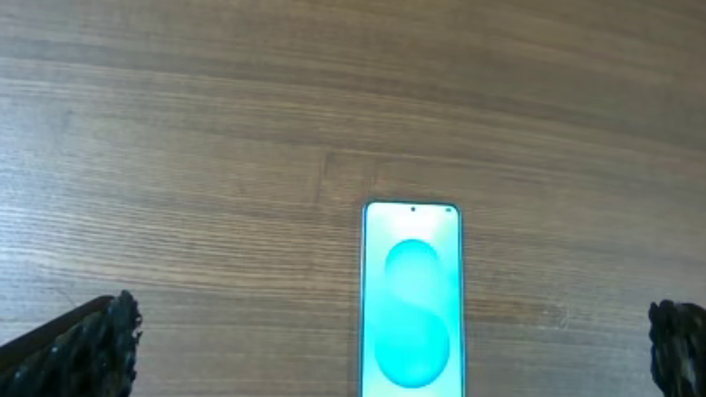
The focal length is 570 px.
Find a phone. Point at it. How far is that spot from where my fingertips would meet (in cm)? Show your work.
Where the fingertips would meet: at (398, 328), depth ~ 9.5 cm
Phone: at (411, 260), depth ~ 38.2 cm
Ahead = object depth - fingertip depth = 38.2 - 9.5 = 28.7 cm
Right of the fingertips ~ 0.6 cm
Down from the fingertips ~ 5.5 cm
Total distance = sqrt(ahead**2 + right**2 + down**2) = sqrt(28.7**2 + 0.6**2 + 5.5**2) = 29.2 cm
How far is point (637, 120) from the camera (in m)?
0.48
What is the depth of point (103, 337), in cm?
9.0
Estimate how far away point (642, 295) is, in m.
0.43
